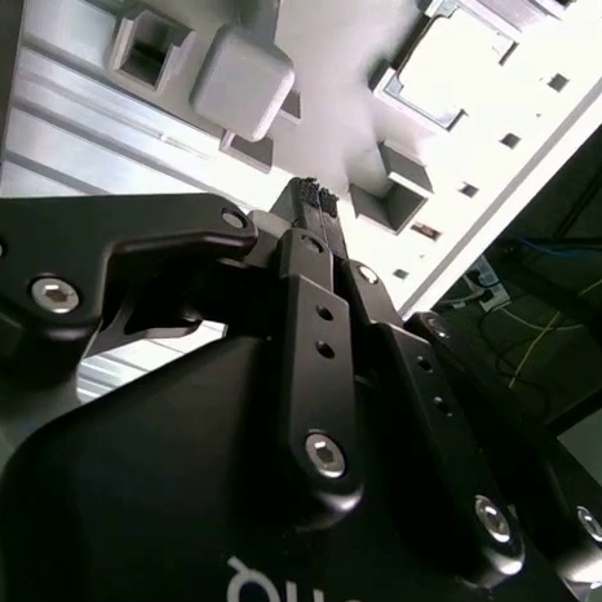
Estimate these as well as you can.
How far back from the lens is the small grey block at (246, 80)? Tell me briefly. It's roughly 6.6 inches from the lens.
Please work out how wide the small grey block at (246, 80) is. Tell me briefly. About 1.1 inches.
